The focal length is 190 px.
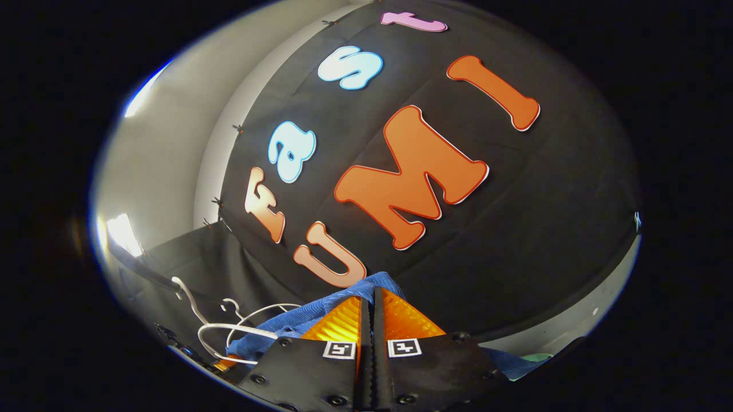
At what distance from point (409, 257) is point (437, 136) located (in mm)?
408

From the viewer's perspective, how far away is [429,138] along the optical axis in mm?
423

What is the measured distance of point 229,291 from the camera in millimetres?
713

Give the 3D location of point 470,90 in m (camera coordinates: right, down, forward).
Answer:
(0.276, -0.368, 0.334)

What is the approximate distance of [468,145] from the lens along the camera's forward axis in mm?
392

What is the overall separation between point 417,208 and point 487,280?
37.8 centimetres

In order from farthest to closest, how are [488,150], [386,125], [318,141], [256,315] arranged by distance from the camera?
1. [256,315]
2. [318,141]
3. [386,125]
4. [488,150]

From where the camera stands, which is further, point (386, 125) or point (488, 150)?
point (386, 125)

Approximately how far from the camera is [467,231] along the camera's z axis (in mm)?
461

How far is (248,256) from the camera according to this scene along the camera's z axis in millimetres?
805

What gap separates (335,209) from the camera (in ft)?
1.942

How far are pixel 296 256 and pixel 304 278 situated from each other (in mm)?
130

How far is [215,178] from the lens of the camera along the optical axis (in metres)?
0.827

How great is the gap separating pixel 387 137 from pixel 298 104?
392 mm

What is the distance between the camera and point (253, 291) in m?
0.728

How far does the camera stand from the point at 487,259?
46.2cm

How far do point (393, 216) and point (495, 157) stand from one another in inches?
13.52

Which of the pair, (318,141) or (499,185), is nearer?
(499,185)

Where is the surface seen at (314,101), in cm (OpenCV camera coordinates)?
(-18.4, -42.9, 51.5)

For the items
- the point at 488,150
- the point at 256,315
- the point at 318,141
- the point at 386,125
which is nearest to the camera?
the point at 488,150

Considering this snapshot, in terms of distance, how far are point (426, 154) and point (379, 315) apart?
44.2 cm

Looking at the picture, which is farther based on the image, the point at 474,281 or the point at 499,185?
the point at 474,281

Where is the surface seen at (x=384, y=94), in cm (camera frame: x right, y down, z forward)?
(4.8, -37.7, 42.6)
